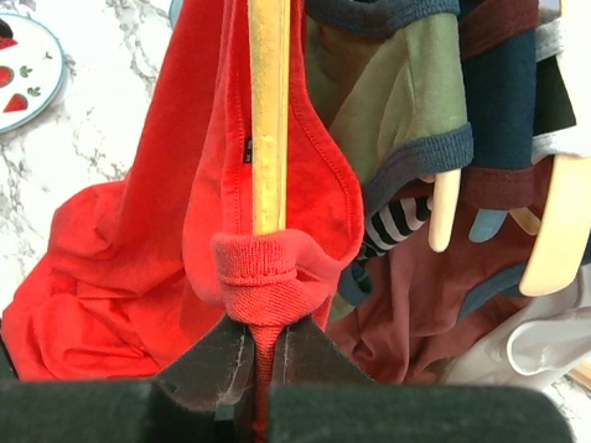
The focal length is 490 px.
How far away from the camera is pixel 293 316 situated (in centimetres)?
10.2

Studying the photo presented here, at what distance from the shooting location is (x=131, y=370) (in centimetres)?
51.4

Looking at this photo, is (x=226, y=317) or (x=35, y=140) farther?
(x=35, y=140)

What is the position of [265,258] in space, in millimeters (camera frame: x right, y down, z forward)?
(-6, 7, 96)

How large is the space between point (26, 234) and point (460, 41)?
0.570 m

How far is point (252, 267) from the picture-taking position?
0.096m

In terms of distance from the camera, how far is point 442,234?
225mm

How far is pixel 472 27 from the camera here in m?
0.188

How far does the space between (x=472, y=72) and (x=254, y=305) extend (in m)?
0.148

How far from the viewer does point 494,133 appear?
19.6 cm

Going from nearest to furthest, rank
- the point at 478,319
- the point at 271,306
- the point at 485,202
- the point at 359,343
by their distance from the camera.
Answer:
the point at 271,306 < the point at 485,202 < the point at 478,319 < the point at 359,343

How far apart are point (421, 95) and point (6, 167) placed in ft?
1.987

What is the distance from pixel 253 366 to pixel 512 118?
15.5 centimetres

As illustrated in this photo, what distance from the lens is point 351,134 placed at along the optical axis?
10.77 inches

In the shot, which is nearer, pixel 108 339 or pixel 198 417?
pixel 198 417

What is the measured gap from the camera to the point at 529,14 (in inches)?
6.99

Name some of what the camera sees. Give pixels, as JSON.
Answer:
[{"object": "hanger", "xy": [267, 79]}]

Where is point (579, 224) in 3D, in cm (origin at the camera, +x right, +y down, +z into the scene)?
(12.0, 0.1, 20.5)
